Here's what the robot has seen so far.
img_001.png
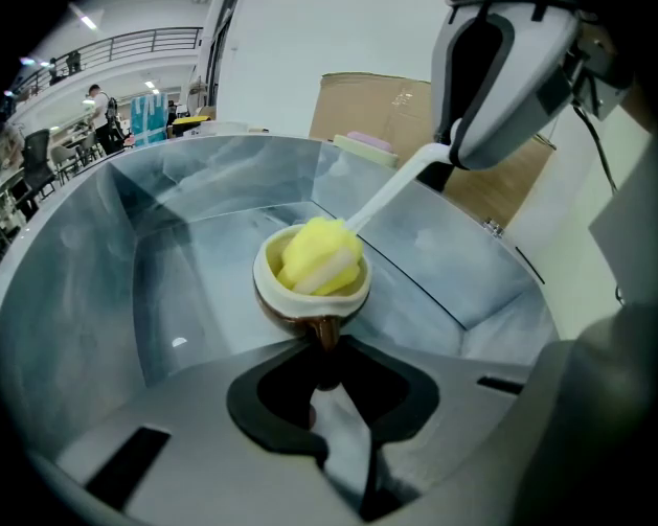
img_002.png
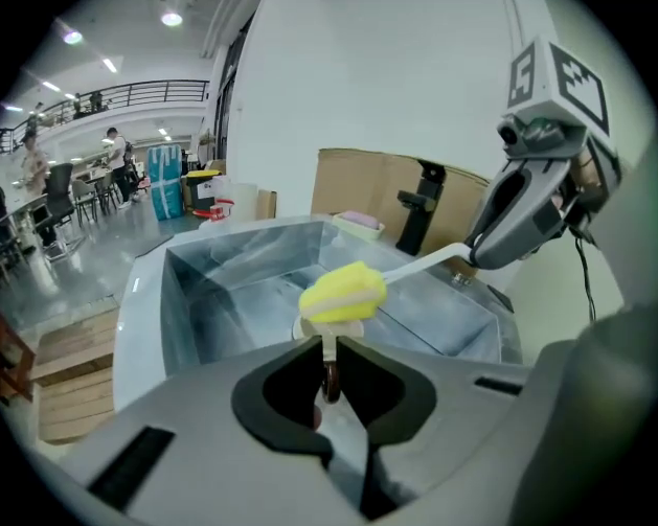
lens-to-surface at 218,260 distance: 24.9 cm
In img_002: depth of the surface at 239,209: 96.0 cm
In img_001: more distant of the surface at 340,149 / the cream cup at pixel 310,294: The surface at 340,149
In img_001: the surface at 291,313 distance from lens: 10.5 cm
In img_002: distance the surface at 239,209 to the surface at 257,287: 89.0 cm
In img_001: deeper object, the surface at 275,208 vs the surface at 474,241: The surface at 275,208
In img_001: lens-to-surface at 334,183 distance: 28.5 cm
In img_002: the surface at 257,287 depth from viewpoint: 32.3 cm
